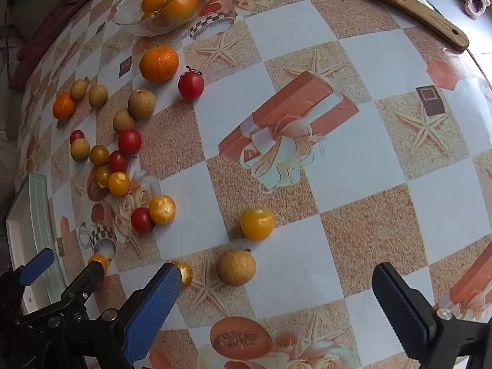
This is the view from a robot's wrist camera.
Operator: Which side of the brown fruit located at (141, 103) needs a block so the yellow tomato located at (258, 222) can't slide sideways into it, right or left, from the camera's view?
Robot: right
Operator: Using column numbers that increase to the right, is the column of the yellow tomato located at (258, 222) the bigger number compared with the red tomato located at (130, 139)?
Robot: yes
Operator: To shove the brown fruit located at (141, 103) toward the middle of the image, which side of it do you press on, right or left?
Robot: left
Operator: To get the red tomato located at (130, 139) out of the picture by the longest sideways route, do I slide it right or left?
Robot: right
